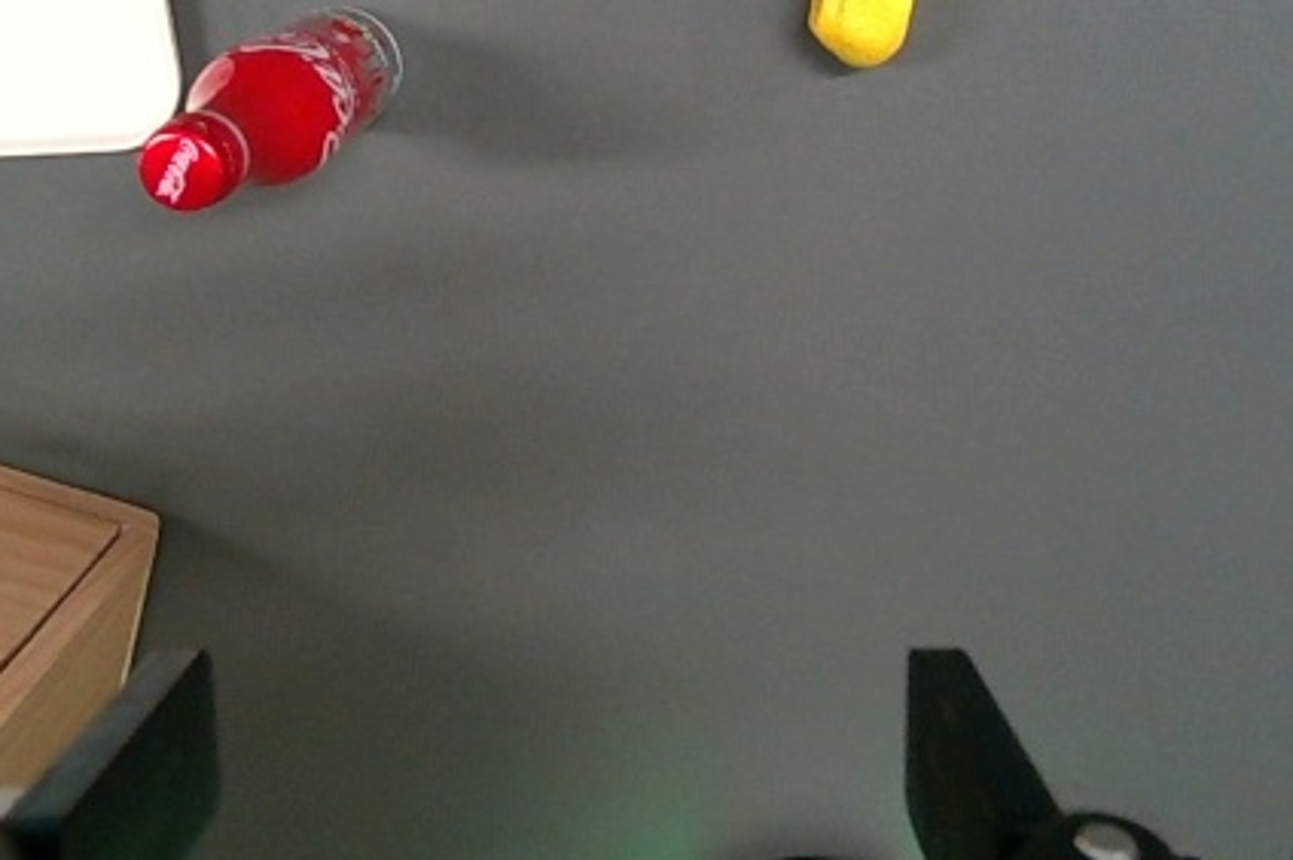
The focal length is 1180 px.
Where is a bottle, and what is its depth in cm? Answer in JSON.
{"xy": [279, 102], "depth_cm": 39.5}
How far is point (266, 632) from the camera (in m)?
0.62
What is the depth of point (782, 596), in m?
0.60
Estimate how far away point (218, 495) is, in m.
0.59
